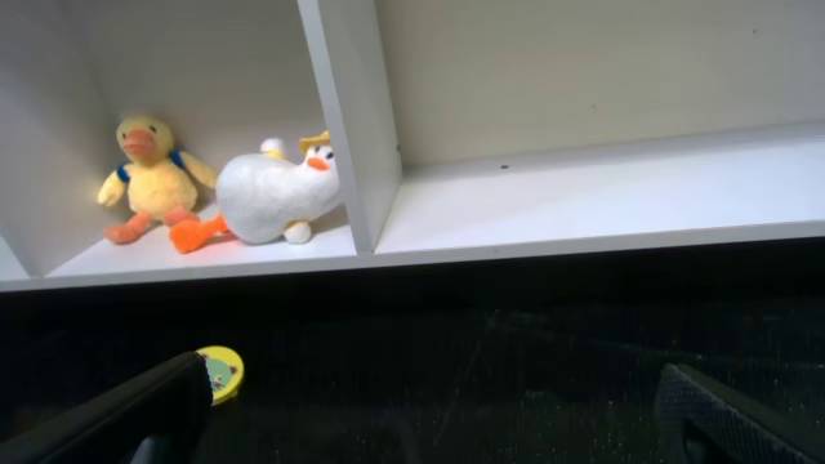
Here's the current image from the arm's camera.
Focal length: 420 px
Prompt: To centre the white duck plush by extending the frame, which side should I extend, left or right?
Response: Left

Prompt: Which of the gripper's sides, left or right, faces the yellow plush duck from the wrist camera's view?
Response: Left

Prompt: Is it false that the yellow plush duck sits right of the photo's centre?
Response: Yes

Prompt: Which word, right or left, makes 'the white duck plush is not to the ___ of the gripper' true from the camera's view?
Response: Right

